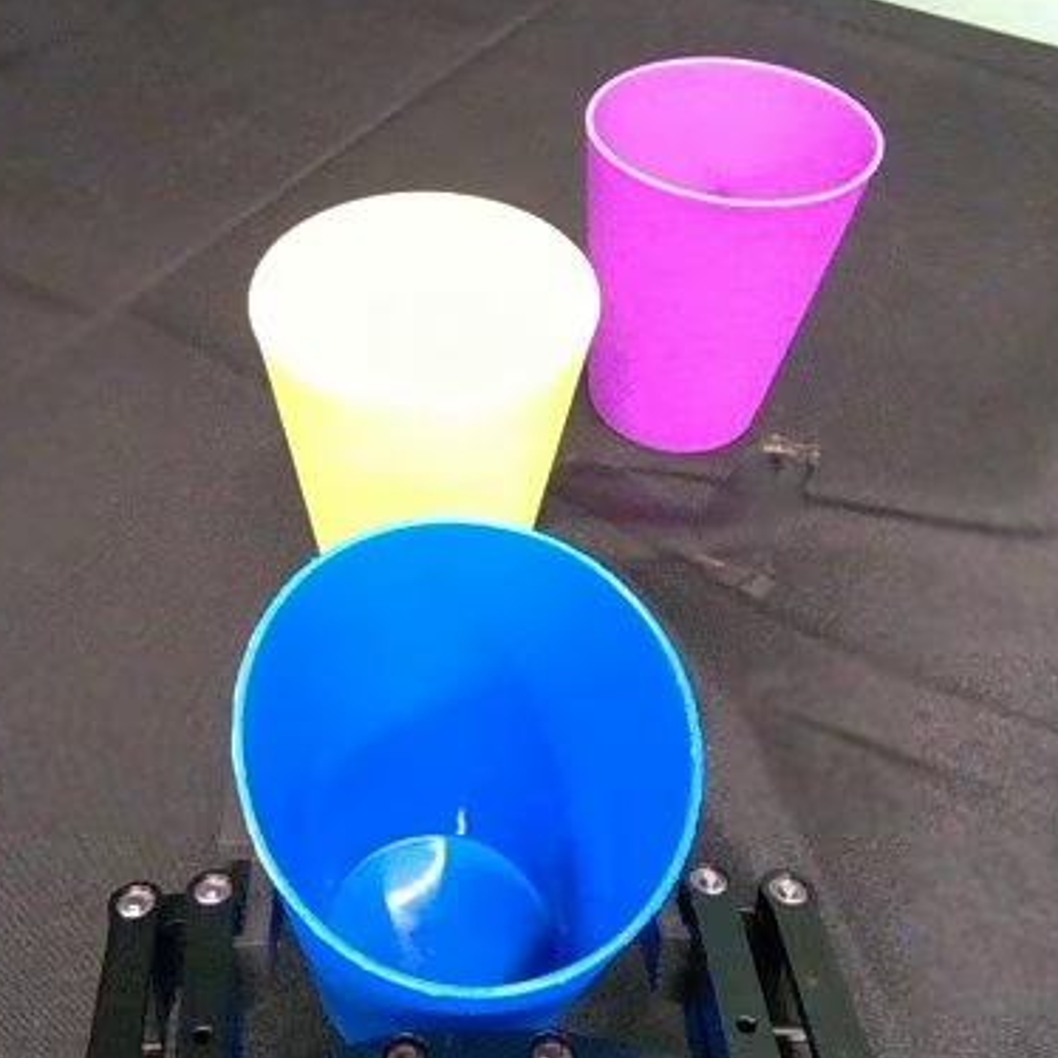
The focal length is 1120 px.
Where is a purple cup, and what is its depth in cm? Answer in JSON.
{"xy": [728, 244], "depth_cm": 23.1}
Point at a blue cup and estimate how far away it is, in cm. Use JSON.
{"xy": [462, 776], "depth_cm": 18.7}
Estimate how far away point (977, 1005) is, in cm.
19.4
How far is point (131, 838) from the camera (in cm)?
21.8
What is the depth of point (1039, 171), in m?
0.377
